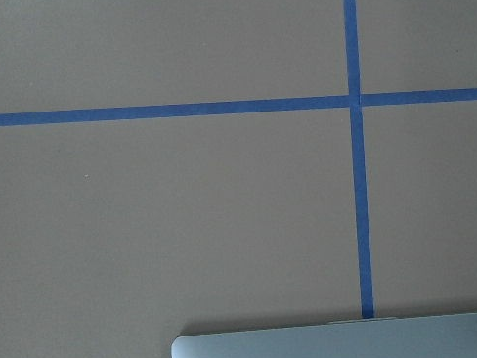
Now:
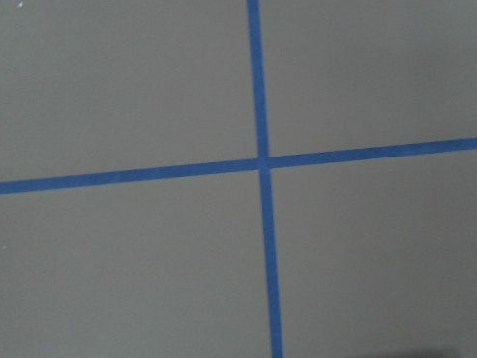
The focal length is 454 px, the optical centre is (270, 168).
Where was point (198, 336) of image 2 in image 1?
[287, 274]
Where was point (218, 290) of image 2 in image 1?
[307, 227]
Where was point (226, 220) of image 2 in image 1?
[316, 157]
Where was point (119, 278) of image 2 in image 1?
[207, 213]
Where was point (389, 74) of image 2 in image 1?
out of view
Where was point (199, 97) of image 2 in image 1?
[291, 32]
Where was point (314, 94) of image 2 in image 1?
[407, 31]
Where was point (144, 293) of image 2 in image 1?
[232, 229]
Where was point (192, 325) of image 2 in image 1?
[280, 262]
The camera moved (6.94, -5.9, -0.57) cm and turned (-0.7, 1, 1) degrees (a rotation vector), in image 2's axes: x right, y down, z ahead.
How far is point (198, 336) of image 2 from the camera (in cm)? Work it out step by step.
Match in image 1: (287, 274)
Lens distortion: small
With the camera's turn undone = (287, 274) rotated by (0.7, -1, -1) degrees = (281, 268)
Disparity in x = 281 − 198 = 83 px
Pixels from centre = 281 − 270 = 11 px
Depth = (focal length × move right − pixels from centre × move ahead) ÷ disparity = (454 × 6.94 − 11 × (-0.57)) ÷ 83 = (3150.76 − (-6.27)) ÷ 83 = 3157.03 ÷ 83 = 38.0 cm
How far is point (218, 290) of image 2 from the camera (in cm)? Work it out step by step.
Match in image 1: (307, 227)
Lens distortion: small
With the camera's turn undone = (307, 227) rotated by (0.7, -1, -1) degrees = (300, 221)
Disparity in x = 300 − 218 = 82 px
Pixels from centre = 300 − 270 = 30 px
Depth = (focal length × move right − pixels from centre × move ahead) ÷ disparity = (454 × 6.94 − 30 × (-0.57)) ÷ 82 = (3150.76 − (-17.1)) ÷ 82 = 3167.86 ÷ 82 = 38.6 cm
